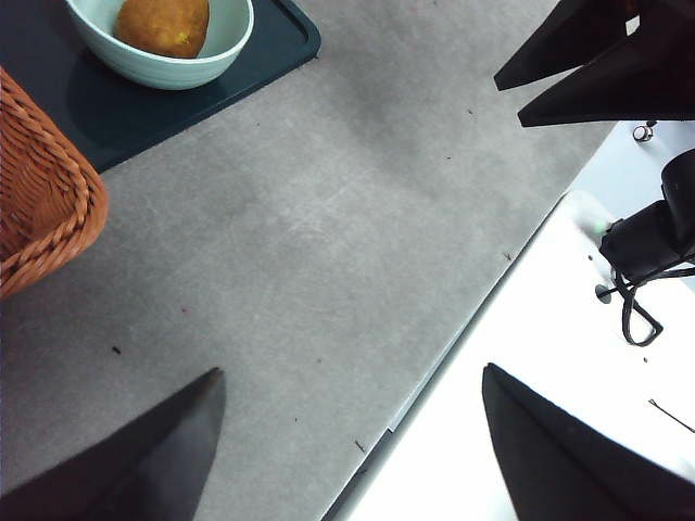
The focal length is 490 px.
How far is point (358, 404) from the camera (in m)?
0.33
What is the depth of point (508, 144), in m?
0.51
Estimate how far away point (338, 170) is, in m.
0.40
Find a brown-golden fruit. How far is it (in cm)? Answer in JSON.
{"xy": [164, 24], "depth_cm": 32.9}
